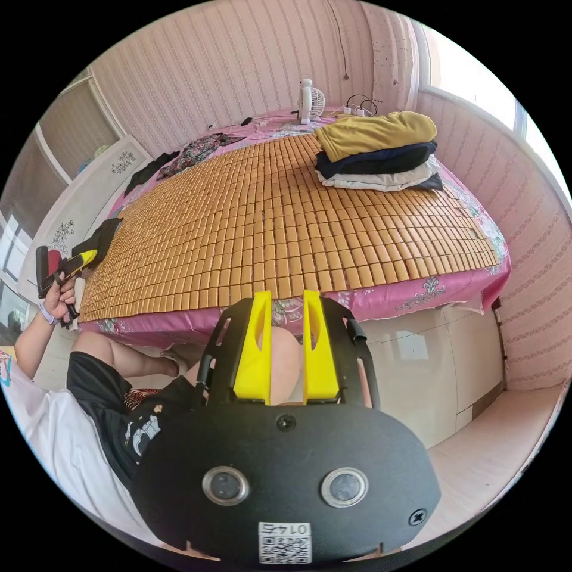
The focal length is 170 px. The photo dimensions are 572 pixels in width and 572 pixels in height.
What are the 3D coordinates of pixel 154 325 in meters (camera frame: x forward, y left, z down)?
(0.340, 0.336, 0.085)

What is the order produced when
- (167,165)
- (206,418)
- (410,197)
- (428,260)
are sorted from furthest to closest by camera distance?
(167,165) > (410,197) > (428,260) > (206,418)

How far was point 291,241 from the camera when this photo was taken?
0.326m

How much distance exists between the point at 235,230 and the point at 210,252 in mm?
77

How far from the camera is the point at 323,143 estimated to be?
0.291 metres

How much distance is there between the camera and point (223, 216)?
40.4 cm

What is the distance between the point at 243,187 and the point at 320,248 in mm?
339

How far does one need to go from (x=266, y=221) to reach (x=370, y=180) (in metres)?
0.283

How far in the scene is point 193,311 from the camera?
0.314 meters

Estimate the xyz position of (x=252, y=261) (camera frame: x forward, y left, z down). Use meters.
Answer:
(0.323, 0.070, -0.058)

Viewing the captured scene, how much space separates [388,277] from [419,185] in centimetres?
32.7

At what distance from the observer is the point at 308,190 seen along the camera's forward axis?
385mm

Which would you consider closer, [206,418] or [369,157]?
[206,418]

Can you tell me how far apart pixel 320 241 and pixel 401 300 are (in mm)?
198

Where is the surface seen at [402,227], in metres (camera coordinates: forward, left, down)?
(0.292, -0.245, -0.135)

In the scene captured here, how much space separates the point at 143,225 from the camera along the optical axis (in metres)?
0.535

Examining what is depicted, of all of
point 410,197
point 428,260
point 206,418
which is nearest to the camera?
point 206,418

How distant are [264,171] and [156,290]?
1.611 feet

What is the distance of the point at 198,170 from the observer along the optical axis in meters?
0.629

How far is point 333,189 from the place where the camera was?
0.373 meters

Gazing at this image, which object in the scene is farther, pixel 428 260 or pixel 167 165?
pixel 167 165

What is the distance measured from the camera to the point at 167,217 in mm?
494

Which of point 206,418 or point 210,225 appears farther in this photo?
point 210,225
